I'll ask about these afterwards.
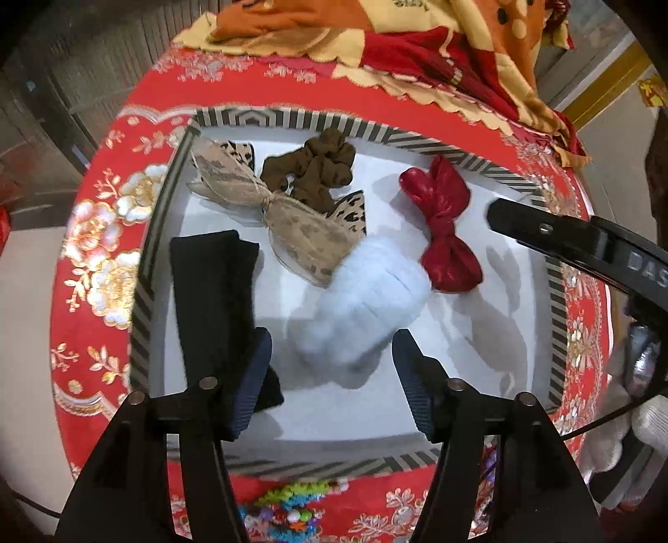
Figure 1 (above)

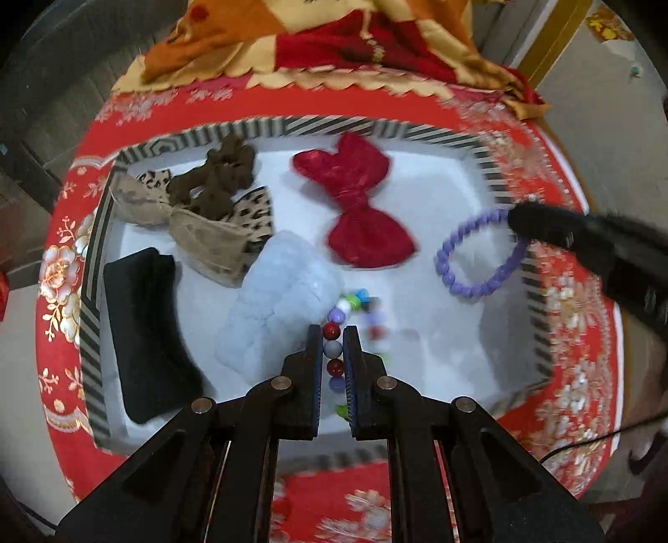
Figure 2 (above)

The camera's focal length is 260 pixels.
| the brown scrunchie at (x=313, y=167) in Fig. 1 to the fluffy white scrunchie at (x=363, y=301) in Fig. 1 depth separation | 4 cm |
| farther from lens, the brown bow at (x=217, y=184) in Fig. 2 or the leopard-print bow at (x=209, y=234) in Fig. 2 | the brown bow |
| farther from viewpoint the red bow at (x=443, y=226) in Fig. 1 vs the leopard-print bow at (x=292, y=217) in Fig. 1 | the red bow |
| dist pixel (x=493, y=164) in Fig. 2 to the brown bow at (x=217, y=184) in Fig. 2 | 23 cm |
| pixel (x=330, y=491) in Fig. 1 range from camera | 12 cm |
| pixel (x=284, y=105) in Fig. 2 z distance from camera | 22 cm |
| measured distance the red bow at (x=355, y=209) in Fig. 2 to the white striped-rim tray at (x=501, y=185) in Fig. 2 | 14 cm |
